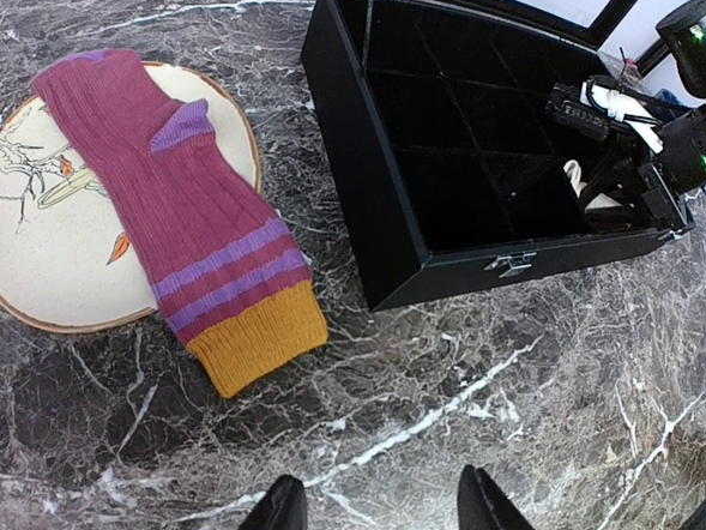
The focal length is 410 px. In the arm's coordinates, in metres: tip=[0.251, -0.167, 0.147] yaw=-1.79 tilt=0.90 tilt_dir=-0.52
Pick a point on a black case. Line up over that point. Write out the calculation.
Black case: at (448, 154)
Where the gripper would land: (291, 465)
Offset right in the picture ~ 0.083 m
Offset up in the picture ~ 0.193 m
Picture right, in the arm's axes = (cos(yaw), sin(yaw)) = (cos(-1.79), sin(-1.79)) = (-0.217, -0.976)
Picture up, in the arm's axes = (-sin(yaw), cos(yaw)) = (0.976, -0.217)
Move = offset right * picture right + offset up * picture up = 0.083 * (-0.217, -0.976) + 0.193 * (0.976, -0.217) = (0.170, -0.123) m
New position = tip + move = (0.251, -0.167) + (0.170, -0.123) = (0.421, -0.290) m
Distance to move = sqrt(0.170**2 + (-0.123)**2) = 0.210 m
Lined up already (within 0.02 m)? 0.210 >= 0.02, so no
